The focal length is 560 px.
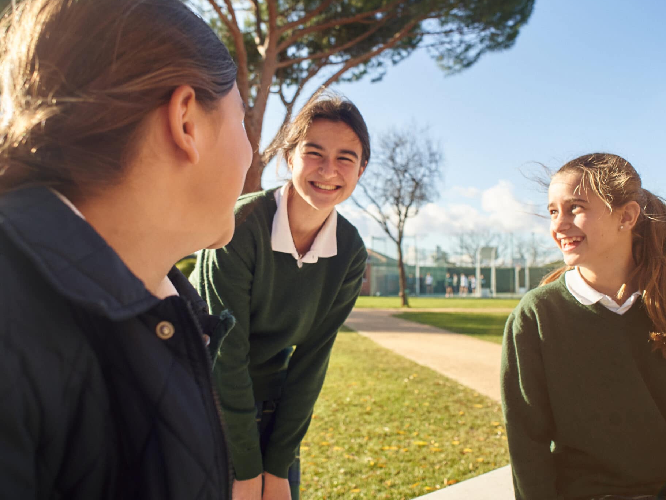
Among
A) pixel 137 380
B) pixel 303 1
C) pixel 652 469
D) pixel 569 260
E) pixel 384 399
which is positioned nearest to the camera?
pixel 137 380

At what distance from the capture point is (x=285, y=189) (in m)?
2.27

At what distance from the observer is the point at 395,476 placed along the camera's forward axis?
3.89 metres

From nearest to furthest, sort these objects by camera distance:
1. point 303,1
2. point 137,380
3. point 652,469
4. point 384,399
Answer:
1. point 137,380
2. point 652,469
3. point 384,399
4. point 303,1

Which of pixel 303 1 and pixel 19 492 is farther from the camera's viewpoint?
pixel 303 1

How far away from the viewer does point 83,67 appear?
2.97 feet

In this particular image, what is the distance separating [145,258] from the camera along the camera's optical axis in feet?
3.29

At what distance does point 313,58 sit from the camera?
1357 cm

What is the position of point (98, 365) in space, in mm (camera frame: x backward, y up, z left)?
(-799, -161, 328)

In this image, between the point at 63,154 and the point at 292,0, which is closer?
the point at 63,154

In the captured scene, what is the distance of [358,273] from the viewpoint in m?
2.28

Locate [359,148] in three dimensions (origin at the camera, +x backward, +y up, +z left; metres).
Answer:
(-2.26, 0.41, -0.11)

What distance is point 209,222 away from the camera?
108 cm

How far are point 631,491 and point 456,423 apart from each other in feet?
11.5

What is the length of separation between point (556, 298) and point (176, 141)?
1.63 metres

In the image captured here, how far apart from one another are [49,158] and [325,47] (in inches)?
580

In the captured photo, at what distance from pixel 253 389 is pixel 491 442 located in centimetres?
318

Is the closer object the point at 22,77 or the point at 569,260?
the point at 22,77

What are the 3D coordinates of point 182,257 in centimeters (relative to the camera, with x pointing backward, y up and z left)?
(-104, -1, 28)

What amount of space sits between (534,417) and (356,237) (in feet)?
3.03

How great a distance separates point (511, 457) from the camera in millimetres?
1935

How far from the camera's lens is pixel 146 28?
938mm

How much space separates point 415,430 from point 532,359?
128 inches
